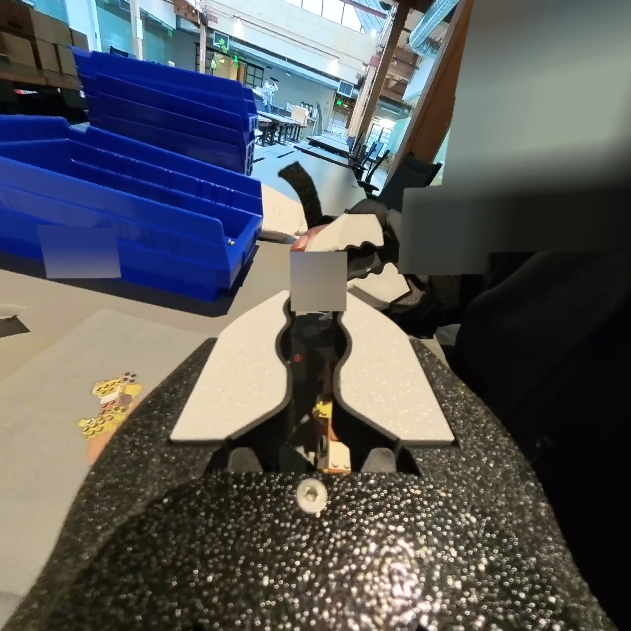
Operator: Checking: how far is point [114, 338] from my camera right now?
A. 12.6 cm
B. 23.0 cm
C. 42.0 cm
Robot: B
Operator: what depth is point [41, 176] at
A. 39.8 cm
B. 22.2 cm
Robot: B
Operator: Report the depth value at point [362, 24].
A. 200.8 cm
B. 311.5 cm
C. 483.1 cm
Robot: C
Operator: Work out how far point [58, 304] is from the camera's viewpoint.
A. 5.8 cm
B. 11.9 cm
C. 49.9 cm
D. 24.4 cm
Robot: D
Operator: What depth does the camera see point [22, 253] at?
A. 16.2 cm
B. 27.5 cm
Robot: B
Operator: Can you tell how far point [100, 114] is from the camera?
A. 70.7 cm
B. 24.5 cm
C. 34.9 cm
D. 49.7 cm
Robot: D
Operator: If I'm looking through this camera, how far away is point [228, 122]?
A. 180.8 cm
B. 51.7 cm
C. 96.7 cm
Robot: B
